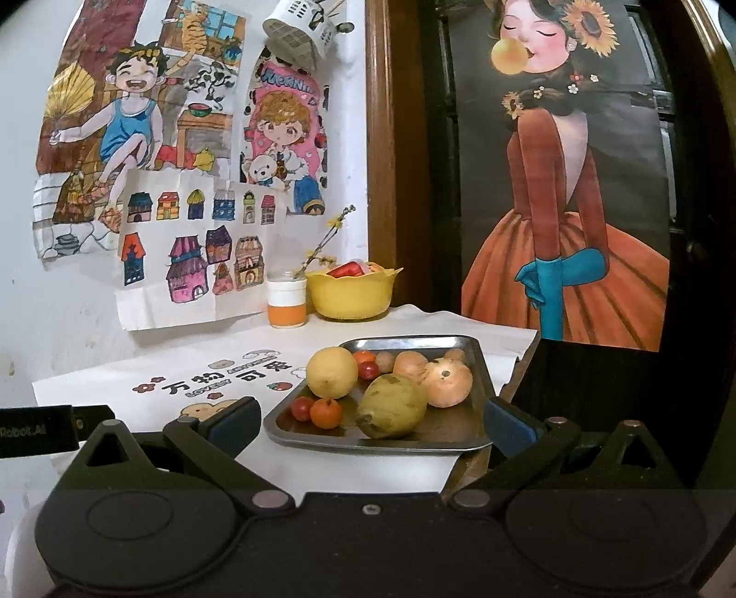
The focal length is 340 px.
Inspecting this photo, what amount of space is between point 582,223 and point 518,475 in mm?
901

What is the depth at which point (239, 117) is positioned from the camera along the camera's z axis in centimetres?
56.2

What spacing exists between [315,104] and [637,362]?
3.524 feet

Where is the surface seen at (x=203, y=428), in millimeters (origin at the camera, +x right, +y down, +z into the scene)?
(-50, 33, 89)

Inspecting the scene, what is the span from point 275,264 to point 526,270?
641 mm

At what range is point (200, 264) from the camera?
1.780 ft

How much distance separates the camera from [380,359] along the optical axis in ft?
1.391

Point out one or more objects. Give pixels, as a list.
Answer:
- metal tray [479,368]

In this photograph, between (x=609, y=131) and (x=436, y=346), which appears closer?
(x=436, y=346)

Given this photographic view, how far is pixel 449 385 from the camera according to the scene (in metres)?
0.308

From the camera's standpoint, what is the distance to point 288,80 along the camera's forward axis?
63.8 cm

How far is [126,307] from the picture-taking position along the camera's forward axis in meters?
0.439

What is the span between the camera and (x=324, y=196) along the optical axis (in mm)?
804

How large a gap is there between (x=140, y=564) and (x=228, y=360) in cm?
48.6

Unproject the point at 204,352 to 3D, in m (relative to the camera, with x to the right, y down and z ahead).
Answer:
(-0.273, 0.057, 0.511)

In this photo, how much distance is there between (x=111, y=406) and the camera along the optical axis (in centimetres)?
29.9

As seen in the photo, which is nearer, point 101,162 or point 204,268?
point 101,162
